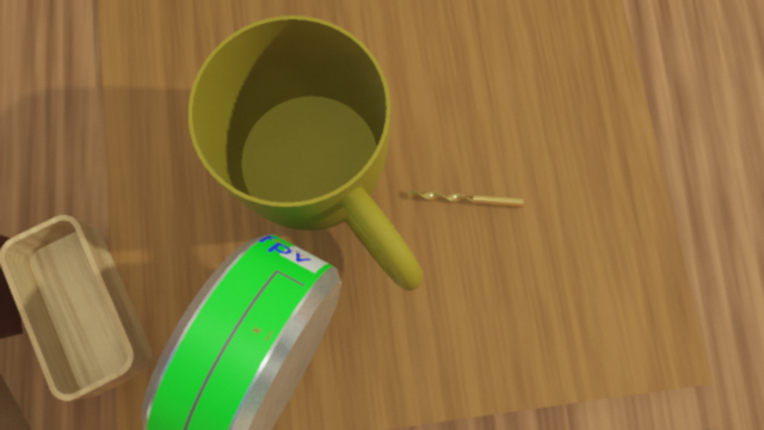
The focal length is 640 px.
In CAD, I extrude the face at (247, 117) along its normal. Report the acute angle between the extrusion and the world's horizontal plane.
~7 degrees
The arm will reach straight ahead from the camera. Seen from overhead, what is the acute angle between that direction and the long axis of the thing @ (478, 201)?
~84 degrees
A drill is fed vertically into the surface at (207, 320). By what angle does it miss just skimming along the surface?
~82 degrees
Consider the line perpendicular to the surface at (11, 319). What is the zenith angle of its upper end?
~90 degrees
